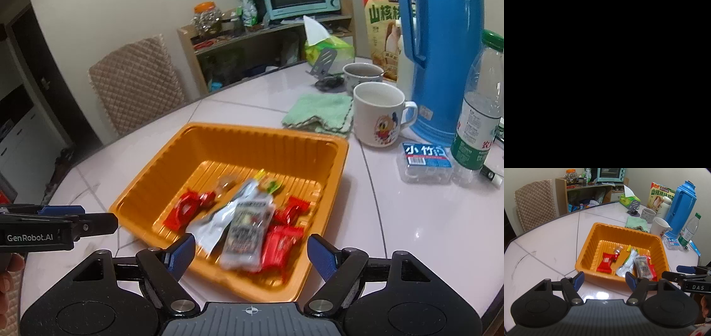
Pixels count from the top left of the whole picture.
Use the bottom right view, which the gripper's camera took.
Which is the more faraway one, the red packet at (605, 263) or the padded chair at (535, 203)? padded chair
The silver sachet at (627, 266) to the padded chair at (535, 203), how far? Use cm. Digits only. 103.4
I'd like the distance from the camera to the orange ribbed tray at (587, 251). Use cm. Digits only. 27.3
